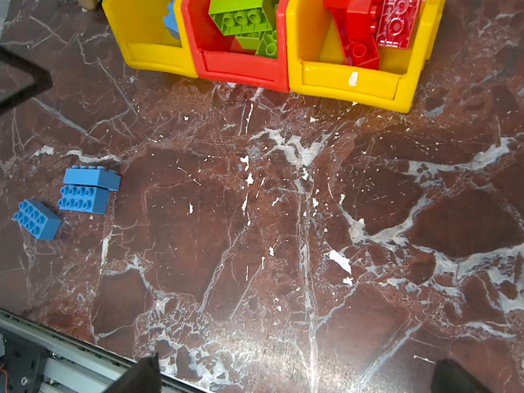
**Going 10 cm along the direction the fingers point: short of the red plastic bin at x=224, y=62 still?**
yes

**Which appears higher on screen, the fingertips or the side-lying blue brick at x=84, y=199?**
the side-lying blue brick at x=84, y=199

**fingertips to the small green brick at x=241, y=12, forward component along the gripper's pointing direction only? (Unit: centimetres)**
around 28.9 cm

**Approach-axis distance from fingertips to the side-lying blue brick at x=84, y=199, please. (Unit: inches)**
around 11.0 in

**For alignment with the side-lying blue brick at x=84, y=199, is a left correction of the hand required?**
yes

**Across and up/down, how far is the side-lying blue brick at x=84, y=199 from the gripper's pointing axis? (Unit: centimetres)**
left 27.3 cm, then down 6.5 cm

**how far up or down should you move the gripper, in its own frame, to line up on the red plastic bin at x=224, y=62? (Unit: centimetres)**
up 8.8 cm

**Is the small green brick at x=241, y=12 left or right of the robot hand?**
left

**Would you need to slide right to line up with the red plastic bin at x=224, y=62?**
no

